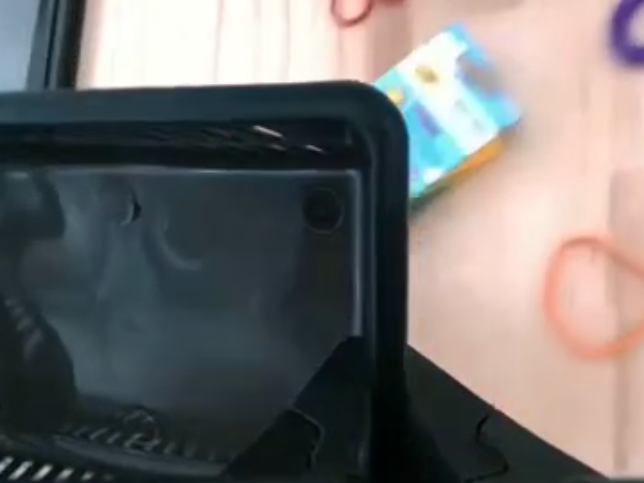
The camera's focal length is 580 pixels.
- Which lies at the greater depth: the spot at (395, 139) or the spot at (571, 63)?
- the spot at (571, 63)
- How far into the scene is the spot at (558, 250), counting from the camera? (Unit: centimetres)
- around 31.9 centimetres
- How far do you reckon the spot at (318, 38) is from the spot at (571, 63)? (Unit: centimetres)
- around 16.2 centimetres
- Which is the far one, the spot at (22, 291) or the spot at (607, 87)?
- the spot at (607, 87)
